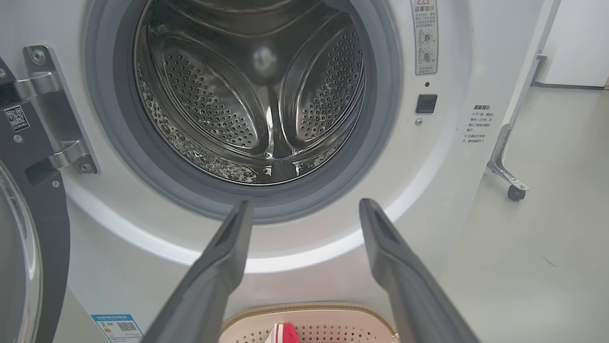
The surface at (338, 162) has a depth from the camera of 0.338 meters.
Between the surface at (332, 240) and the surface at (348, 10), the one that lies farther from the camera is the surface at (332, 240).
Of the surface at (126, 84) and the surface at (167, 256), the more remote from the camera is the surface at (167, 256).
Seen from the camera, the surface at (243, 300) lies at a depth of 0.429 meters.
The surface at (81, 245) has a depth from the camera of 0.337 meters.
The Euclidean distance from the surface at (243, 300) to the surface at (332, 240) measures 0.180 meters.
The surface at (126, 84) and the surface at (167, 256) are 0.223 meters apart.
